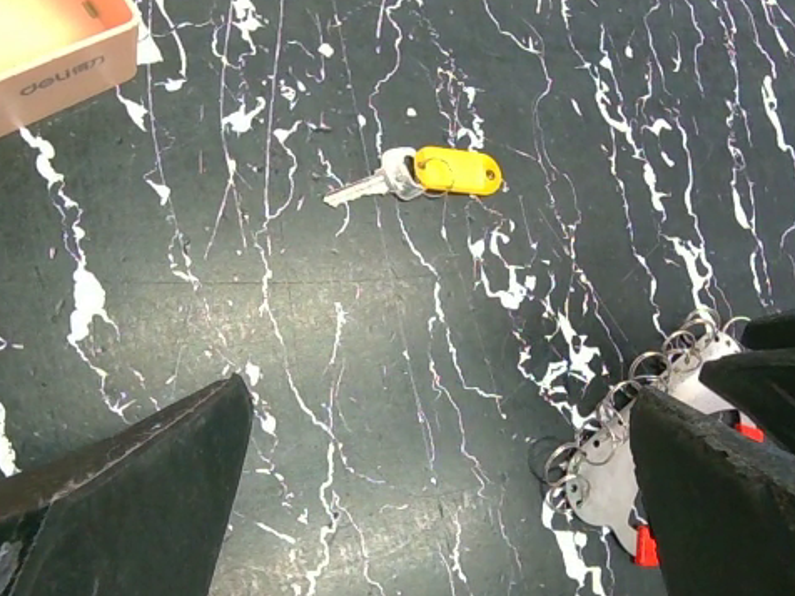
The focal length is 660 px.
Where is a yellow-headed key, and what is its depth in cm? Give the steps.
Pixel: (443, 167)
Opposite edges: (456, 193), (459, 151)
Size in the image = sqrt((459 - 456)^2 + (193 - 151)^2) = 42 px
Physical size ≈ 2.1 cm
Depth = focal length * physical size / size in the image = 660 * 2.1 / 42 = 33.0 cm
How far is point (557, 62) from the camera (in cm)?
36.4
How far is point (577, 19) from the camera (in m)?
0.37
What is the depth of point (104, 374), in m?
0.25
